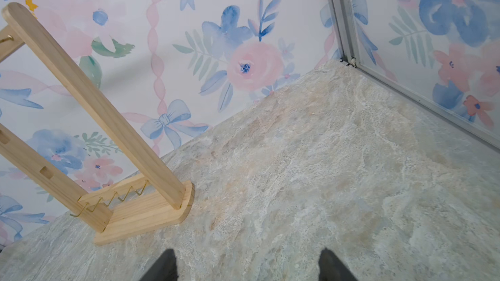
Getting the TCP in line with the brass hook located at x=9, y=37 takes 0.294 m left and 0.061 m up.
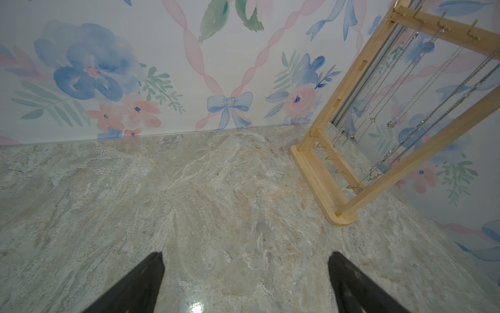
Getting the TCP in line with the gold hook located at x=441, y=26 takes 0.280 m right and 0.134 m up.
